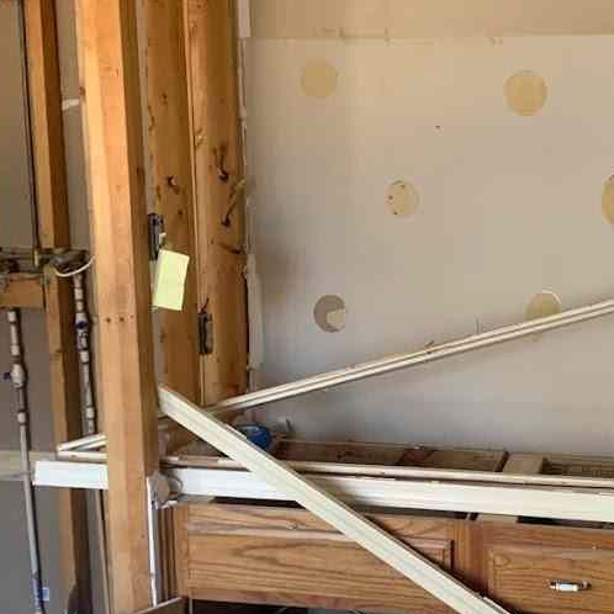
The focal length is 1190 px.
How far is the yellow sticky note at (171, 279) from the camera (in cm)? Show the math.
Endpoints: (173, 249), (165, 310)
Real span ≈ 13.7 cm
Apparent span = √((173 - 165)² + (310 - 249)²) = 62 px
Distance = focal length × real span / apparent span = 1190 × 13.7 / 62 = 263.0 cm
